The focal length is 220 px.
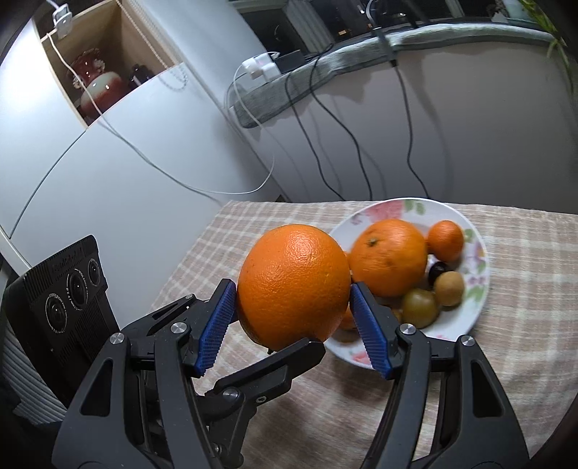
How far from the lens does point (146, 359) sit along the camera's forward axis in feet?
0.19

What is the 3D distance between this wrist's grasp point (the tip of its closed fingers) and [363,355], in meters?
0.09

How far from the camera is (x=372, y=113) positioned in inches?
13.90

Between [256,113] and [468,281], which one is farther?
[256,113]

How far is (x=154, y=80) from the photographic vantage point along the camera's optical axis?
37.7 centimetres

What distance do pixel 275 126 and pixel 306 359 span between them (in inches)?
20.27

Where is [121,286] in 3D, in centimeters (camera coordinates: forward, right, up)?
(38.0, -38.0, -13.2)

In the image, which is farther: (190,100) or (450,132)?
(190,100)

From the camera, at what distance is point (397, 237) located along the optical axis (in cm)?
16.2

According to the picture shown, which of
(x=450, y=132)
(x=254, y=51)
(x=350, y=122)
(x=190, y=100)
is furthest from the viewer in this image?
(x=254, y=51)

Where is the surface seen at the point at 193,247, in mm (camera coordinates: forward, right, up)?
(495, -233, -47)

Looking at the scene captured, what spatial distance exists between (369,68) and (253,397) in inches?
16.54

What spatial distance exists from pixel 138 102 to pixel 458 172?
0.70m

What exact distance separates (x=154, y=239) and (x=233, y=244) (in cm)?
20.5

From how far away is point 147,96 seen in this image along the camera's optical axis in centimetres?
37.6

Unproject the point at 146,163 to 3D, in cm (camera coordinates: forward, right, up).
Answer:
(40.9, -32.4, 14.4)

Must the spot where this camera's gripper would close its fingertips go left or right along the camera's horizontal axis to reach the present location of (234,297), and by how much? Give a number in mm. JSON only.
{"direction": "left", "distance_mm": 31}

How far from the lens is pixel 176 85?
42.3 centimetres

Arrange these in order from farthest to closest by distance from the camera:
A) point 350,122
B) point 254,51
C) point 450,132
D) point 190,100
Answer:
point 254,51, point 190,100, point 350,122, point 450,132

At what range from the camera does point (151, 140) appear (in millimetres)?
408

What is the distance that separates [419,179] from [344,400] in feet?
1.39

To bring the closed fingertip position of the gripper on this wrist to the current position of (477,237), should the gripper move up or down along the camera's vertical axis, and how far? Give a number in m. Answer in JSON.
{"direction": "up", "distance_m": 0.028}

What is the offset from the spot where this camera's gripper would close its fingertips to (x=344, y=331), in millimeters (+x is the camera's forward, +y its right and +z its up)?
(47, 46, -54)

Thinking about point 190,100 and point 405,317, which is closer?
point 405,317

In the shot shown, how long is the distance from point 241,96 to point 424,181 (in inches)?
18.37

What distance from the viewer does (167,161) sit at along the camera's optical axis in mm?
445

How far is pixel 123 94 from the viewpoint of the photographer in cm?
42.6
